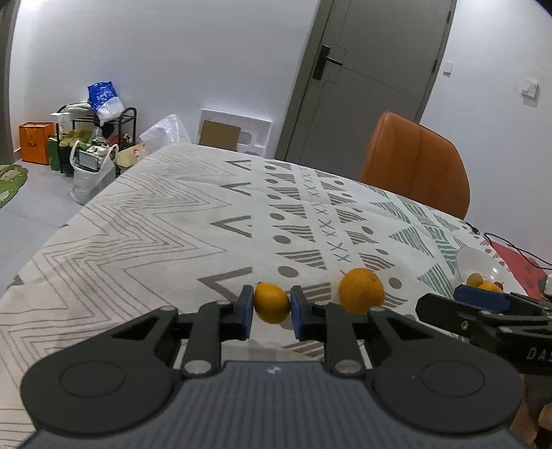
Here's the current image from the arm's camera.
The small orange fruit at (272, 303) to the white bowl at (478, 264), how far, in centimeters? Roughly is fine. 36
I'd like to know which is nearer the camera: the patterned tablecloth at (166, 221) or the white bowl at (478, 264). patterned tablecloth
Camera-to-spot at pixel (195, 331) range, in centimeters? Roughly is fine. 8
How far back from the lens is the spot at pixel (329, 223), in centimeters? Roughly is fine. 32
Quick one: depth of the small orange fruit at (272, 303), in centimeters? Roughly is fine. 13
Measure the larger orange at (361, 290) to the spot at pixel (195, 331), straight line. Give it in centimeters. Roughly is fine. 15
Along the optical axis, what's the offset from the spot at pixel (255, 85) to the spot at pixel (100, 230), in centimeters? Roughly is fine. -118
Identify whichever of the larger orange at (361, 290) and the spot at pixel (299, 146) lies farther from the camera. spot at pixel (299, 146)
